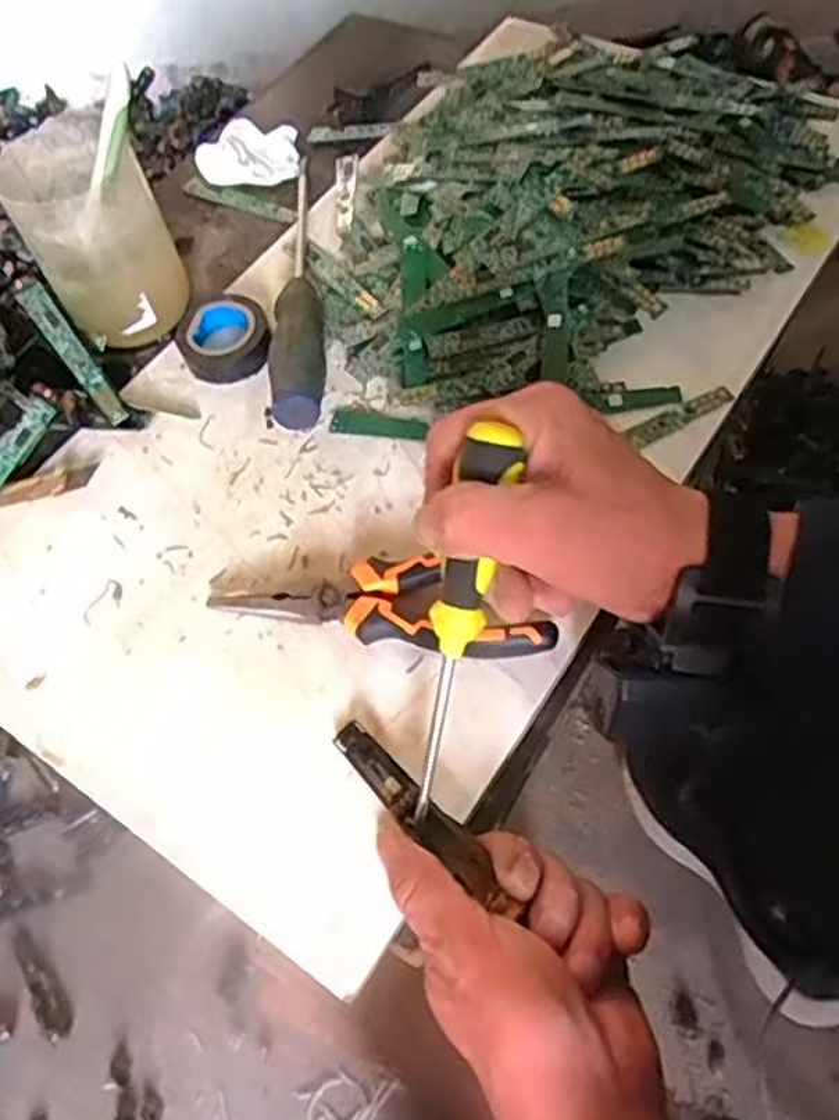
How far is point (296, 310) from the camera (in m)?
0.491
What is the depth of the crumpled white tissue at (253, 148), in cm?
59.3
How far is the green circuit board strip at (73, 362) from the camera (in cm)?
48.2
